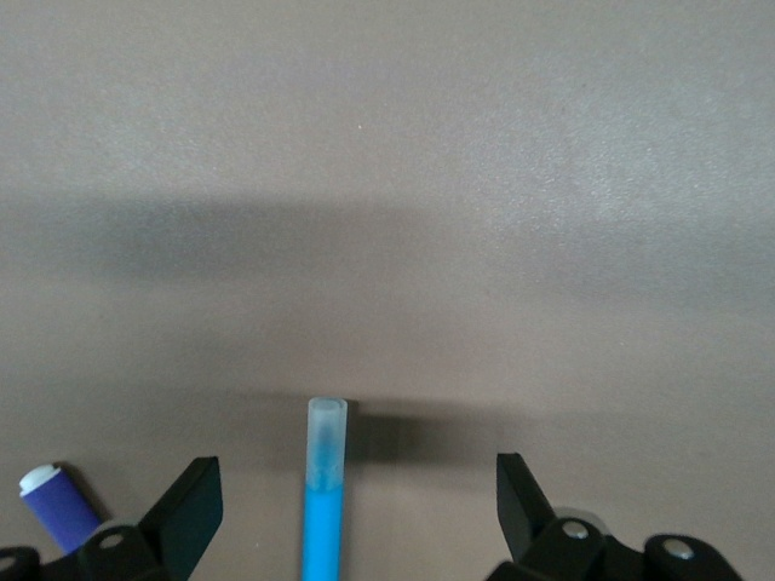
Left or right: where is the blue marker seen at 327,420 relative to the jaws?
left
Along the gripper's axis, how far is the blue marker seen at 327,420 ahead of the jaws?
23 mm
